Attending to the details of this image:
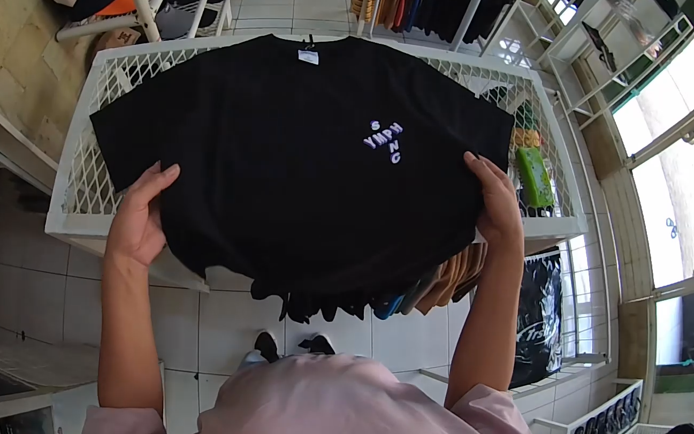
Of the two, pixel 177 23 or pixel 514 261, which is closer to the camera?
pixel 514 261

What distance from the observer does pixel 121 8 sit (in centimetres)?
49.6

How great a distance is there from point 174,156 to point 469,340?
0.49 metres

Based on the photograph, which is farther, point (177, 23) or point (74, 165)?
point (177, 23)

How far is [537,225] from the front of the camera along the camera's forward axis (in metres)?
0.54

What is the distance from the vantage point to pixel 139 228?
1.034 ft

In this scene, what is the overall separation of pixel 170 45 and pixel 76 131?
0.25m

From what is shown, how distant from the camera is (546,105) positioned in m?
0.61

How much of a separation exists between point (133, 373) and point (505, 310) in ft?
1.54

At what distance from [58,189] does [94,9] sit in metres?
0.44

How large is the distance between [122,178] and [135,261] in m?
0.17

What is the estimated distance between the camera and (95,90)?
1.465ft

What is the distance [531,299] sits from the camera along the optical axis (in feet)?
2.99

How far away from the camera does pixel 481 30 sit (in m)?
1.71

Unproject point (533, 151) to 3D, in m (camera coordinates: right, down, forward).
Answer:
(0.337, -0.111, 0.514)

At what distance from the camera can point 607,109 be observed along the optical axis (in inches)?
71.32

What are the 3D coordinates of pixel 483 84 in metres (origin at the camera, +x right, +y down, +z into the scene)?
(0.282, -0.261, 0.586)

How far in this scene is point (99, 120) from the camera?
431mm

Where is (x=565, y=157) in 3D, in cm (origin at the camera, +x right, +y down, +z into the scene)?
(46.6, -11.7, 57.7)

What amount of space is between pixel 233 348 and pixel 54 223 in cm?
114.6
